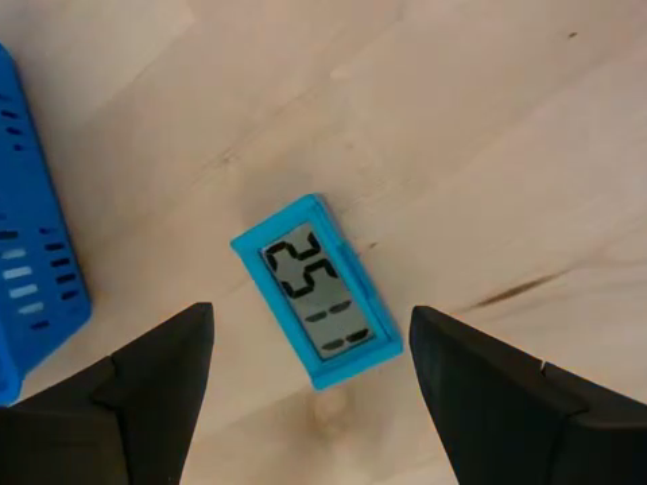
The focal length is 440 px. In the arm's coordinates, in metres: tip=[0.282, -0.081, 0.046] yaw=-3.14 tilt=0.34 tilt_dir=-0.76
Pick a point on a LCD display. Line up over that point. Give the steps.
LCD display: pixel (316, 299)
Spot straight below the gripper: (330, 287)
Gap right in the image ≈ -0.005 m
Gap up in the image ≈ -0.005 m
Image right, in the arm's axes = (cos(yaw), sin(yaw)) = (cos(-3.14), sin(-3.14)) = (-1.000, -0.002)
Image up, in the arm's axes = (-sin(yaw), cos(yaw)) = (0.002, -1.000)
Move = gap right * image right + gap up * image up = -0.005 * (-1.000, -0.002) + (-0.005) * (0.002, -1.000) = (0.005, 0.005) m
Target = tip + move = (0.282, -0.081) + (0.005, 0.005) = (0.287, -0.076) m
Length of the move = sqrt(0.005^2 + 0.005^2) = 0.007 m
Already lined up (within 0.02 m)? 0.007 < 0.02, so yes
